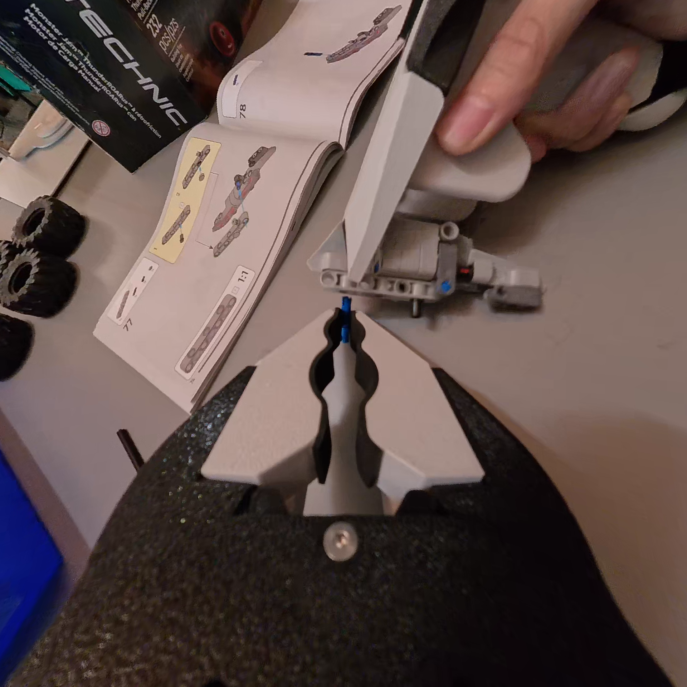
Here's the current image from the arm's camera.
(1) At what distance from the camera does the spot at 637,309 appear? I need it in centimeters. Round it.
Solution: 12 cm
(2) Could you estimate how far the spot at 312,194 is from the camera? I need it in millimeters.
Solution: 185 mm
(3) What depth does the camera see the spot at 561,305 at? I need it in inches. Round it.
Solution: 5 in
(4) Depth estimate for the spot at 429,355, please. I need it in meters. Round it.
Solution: 0.14 m
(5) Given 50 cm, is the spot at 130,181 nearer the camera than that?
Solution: Yes
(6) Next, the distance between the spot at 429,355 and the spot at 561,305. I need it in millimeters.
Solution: 61 mm
